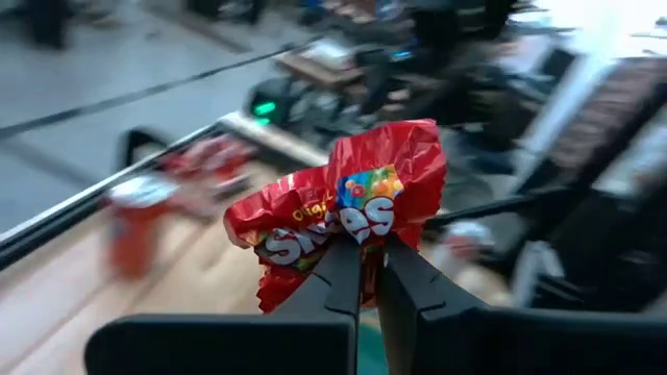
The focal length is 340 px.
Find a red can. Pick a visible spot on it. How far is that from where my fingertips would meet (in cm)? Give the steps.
Where the fingertips would meet: pixel (367, 249), depth ≈ 11.0 cm
Red can: pixel (140, 196), depth ≈ 36.6 cm
Forward = object depth - fingertip depth = 36.6 - 11.0 = 25.6 cm
Right of the fingertips ≈ -22.3 cm
Down from the fingertips ≈ -1.2 cm
Straight-line distance = √(forward² + right² + down²) = √(25.6² + (-22.3)² + (-1.2)²) = 34.0 cm
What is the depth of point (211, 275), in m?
0.468
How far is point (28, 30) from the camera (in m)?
2.573
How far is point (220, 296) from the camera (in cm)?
44.7
